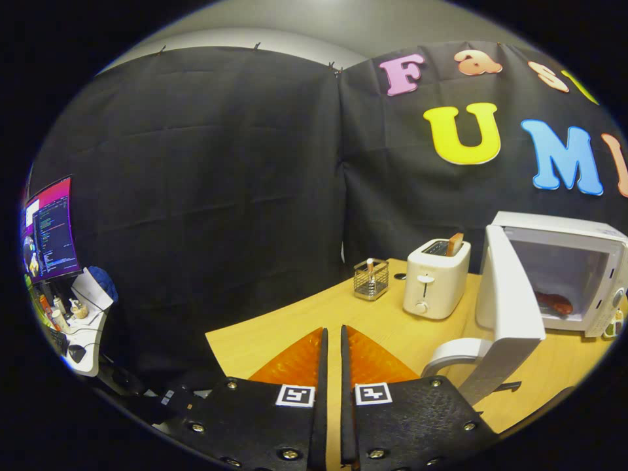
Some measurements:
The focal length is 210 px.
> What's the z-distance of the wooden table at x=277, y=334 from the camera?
~44.2 centimeters
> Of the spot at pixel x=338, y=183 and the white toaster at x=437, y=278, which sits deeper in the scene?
the spot at pixel x=338, y=183
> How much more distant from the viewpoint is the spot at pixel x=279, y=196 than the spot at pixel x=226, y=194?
~12.0 centimeters
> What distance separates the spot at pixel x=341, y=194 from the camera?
~102.2 centimeters
